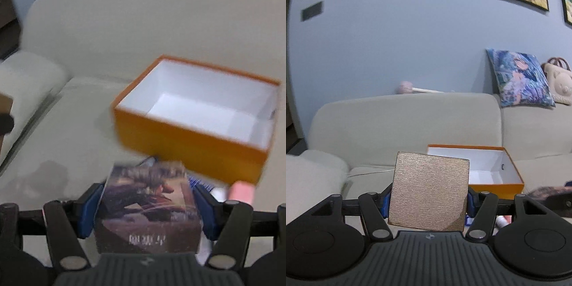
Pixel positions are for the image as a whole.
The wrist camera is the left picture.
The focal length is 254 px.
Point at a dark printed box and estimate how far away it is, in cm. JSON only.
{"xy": [149, 205], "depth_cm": 11.7}
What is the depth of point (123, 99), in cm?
48.6
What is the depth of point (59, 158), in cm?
55.0
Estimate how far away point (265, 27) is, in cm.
57.3
